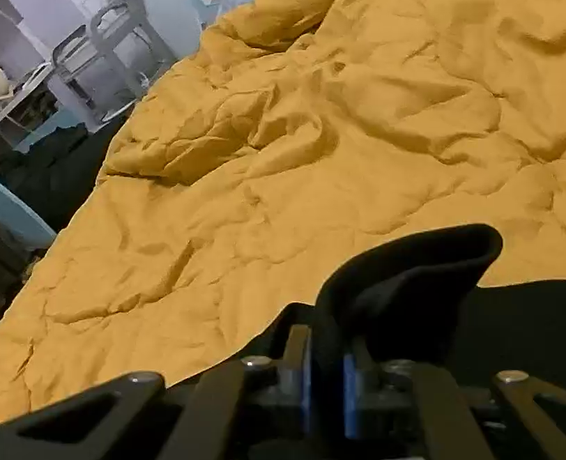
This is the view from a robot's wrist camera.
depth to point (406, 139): 521 mm.
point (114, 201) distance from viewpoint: 843 mm.
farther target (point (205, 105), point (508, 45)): Point (205, 105).
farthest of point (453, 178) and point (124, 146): Point (124, 146).
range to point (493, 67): 476 mm.
